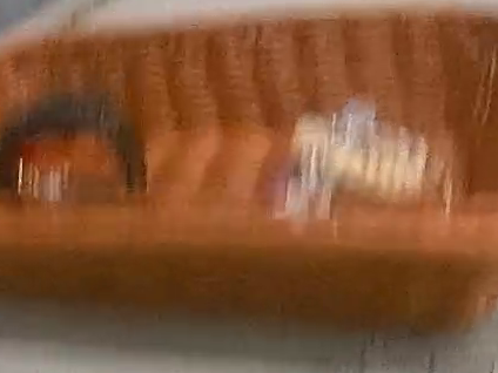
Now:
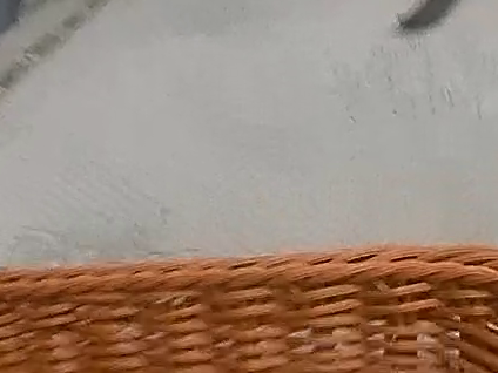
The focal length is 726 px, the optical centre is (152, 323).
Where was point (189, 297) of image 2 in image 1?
[283, 26]
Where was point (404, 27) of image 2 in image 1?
out of view
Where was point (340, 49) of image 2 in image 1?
out of view
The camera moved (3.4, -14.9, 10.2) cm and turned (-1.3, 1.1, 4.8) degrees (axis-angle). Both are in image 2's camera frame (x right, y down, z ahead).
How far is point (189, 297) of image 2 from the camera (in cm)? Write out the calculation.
Same point in image 1: (283, 26)
Lens distortion: too large to triangulate
Depth ≈ 22.5 cm
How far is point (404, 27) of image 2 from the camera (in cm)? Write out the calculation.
Same point in image 1: out of view, so can't triangulate
Depth ≈ 53.4 cm
